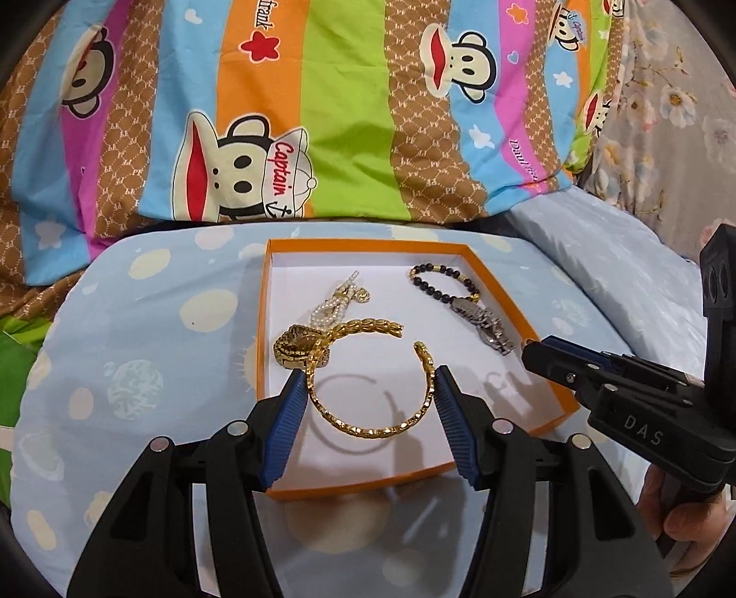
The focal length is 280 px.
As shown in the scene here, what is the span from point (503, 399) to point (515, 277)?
0.185 metres

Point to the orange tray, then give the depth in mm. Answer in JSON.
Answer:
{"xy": [261, 322], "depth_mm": 174}

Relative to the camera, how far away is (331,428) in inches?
6.11

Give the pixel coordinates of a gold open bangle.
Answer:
(368,368)

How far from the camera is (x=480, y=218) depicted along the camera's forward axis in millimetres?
444

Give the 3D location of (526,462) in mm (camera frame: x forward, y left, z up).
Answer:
(55, -41, -42)

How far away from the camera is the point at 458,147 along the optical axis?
1.474 ft

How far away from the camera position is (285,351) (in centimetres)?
17.7

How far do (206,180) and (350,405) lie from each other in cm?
34.7

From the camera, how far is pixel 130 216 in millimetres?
290

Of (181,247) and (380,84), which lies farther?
(380,84)

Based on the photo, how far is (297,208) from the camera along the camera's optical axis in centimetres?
37.4

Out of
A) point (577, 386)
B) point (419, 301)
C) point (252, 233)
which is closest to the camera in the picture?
point (577, 386)

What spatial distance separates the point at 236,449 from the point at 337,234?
0.896 feet

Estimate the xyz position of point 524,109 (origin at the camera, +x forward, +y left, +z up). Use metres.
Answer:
(0.511, -0.393, 0.474)

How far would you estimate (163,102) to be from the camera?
0.843 ft

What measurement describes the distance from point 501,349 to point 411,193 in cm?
30.5

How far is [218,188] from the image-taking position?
323 mm

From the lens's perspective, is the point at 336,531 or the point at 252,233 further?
the point at 252,233
